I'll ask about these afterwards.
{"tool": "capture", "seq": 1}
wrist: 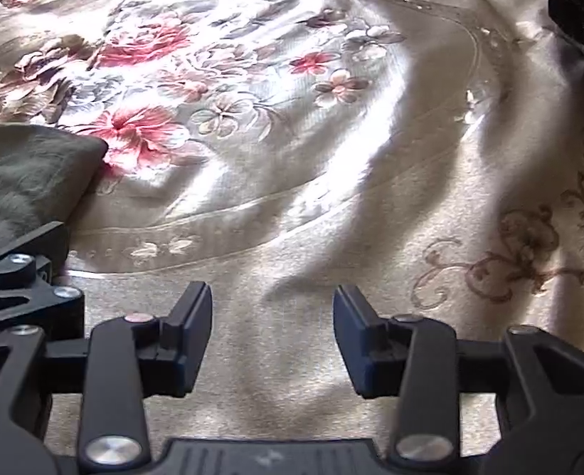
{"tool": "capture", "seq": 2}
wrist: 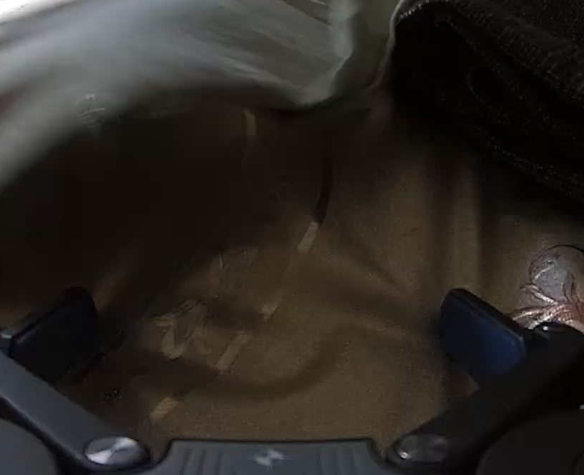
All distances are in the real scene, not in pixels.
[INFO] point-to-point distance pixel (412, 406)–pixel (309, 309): 4cm
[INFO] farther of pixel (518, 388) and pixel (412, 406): pixel (412, 406)
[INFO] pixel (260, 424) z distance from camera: 12cm
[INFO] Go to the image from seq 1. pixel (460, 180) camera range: 27cm
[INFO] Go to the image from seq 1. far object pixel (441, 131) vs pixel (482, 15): pixel (482, 15)
